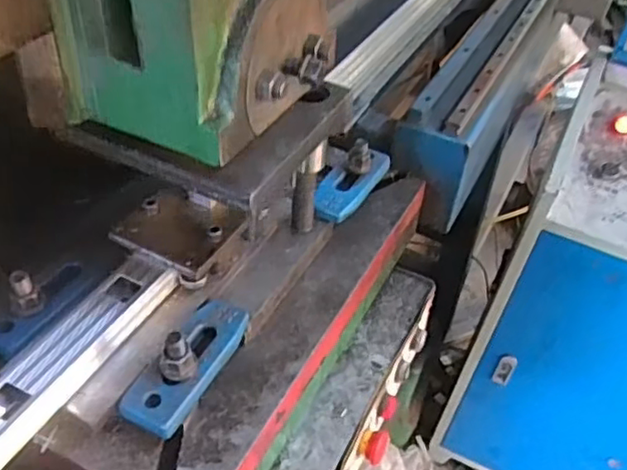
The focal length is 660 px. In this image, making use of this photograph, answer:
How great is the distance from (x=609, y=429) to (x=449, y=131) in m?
0.704

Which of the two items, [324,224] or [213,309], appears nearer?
[213,309]

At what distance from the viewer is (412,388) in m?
1.300

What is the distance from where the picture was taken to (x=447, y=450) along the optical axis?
141.7 centimetres

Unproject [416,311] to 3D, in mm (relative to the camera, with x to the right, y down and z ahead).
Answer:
(127, 95, 816)

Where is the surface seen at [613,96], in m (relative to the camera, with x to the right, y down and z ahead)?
(0.483, -0.223, 1.066)

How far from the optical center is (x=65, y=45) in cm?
48.7

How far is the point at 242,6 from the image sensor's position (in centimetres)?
46.7

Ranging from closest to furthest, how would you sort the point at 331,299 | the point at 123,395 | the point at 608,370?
the point at 123,395 < the point at 331,299 < the point at 608,370

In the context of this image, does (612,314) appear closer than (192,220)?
No

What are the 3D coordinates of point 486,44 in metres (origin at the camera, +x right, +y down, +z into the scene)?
(0.249, -0.274, 0.954)

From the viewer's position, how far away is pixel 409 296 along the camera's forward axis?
2.718ft

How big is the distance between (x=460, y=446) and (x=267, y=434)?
2.967 ft

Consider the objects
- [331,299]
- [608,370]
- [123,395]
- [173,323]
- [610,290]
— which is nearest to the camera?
[123,395]

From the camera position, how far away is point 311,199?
721 mm

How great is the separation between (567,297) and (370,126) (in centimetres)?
43.6

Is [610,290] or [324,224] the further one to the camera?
[610,290]

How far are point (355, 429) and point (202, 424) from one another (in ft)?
0.621

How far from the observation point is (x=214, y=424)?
578 mm

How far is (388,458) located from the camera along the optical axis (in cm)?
137.1

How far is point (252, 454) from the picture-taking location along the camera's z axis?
1.921 feet

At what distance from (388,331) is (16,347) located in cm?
40.8

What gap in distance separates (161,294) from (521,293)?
2.152 ft
